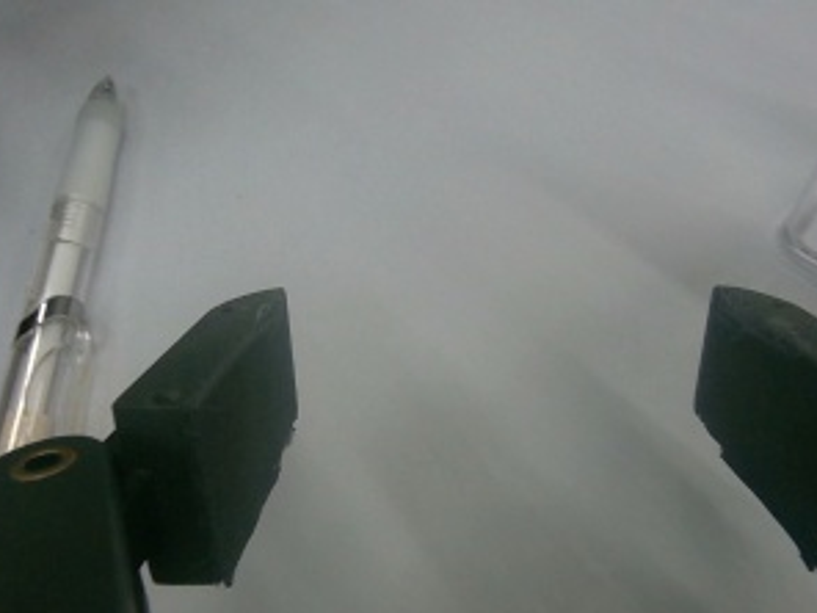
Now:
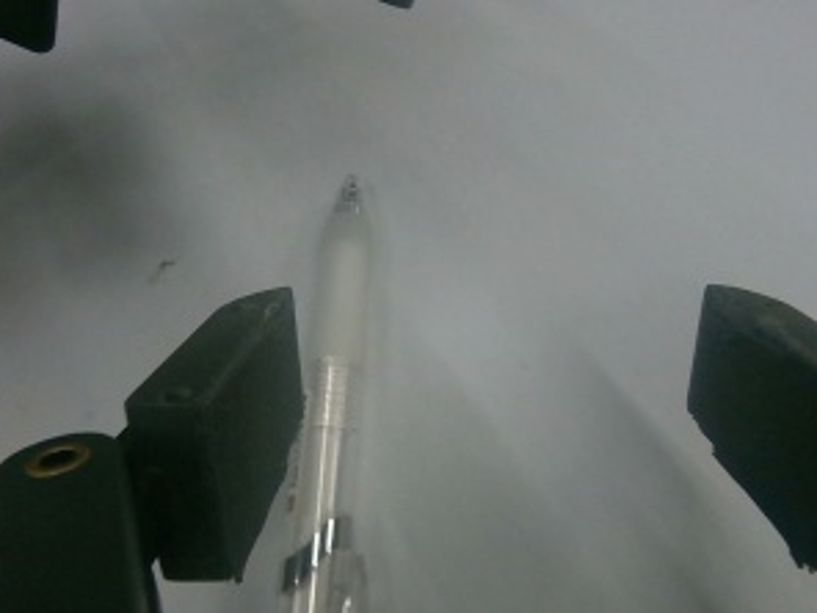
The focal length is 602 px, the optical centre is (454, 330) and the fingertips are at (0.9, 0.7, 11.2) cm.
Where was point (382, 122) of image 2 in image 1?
[144, 39]
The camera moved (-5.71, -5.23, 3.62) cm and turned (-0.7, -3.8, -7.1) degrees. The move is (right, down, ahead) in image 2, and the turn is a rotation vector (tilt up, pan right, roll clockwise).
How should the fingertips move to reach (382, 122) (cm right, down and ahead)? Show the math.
In image 1: (144, 39)
Lens distortion: small
With the camera's turn undone = (144, 39) rotated by (0.7, 3.8, 7.1) degrees = (228, 6)
Parallax in x = 228 - 382 = -154 px
Pixels from centre = 228 - 454 = -226 px
Depth = (focal length × move right - pixels from centre × move ahead) / parallax = (602 × (-5.71) - (-226) × 3.62) / (-154) = (-3437.42 - (-818.12)) / (-154) = -2619.3 / (-154) = 17.0 cm
Right of the camera = (x - centre x) × depth / focal length = (382 - 454) × 17.0 / 602 = -2.0 cm
Down from the camera = (y - centre y) × depth / focal length = (122 - 330) × 17.0 / 602 = -5.9 cm
From the fingertips = (right, down, depth) - fingertips = (-2.0, -5.9, 17.0) - (0.9, 0.7, 11.2) = (-2.9, -6.6, 5.8) cm
If I closed now, would that point be between the fingertips? no
